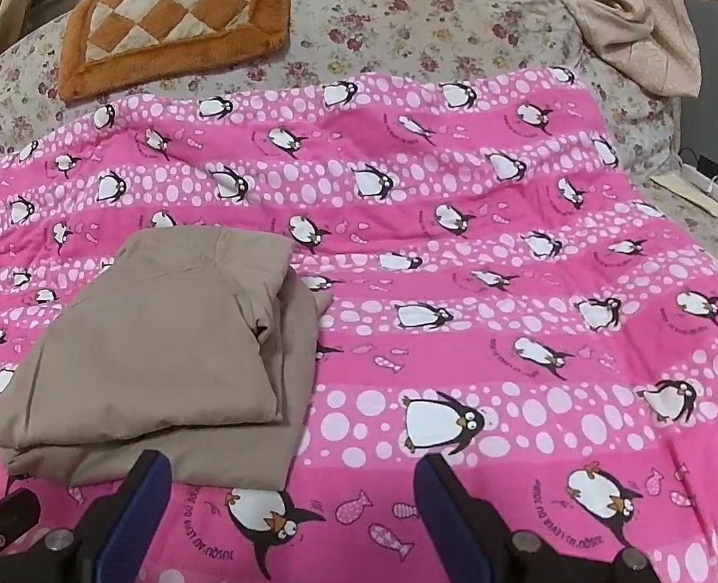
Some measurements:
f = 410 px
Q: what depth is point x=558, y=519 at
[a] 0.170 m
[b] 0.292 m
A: a
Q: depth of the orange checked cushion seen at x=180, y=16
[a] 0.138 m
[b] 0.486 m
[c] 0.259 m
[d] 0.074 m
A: b
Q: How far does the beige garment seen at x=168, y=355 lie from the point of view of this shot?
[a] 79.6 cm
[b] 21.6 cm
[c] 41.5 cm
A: b
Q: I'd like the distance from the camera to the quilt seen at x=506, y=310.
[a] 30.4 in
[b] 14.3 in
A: b
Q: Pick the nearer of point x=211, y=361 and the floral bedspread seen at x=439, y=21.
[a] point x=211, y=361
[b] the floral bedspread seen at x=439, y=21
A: a
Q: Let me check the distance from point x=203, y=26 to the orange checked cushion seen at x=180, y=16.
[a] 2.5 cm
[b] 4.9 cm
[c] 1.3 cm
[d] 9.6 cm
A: b
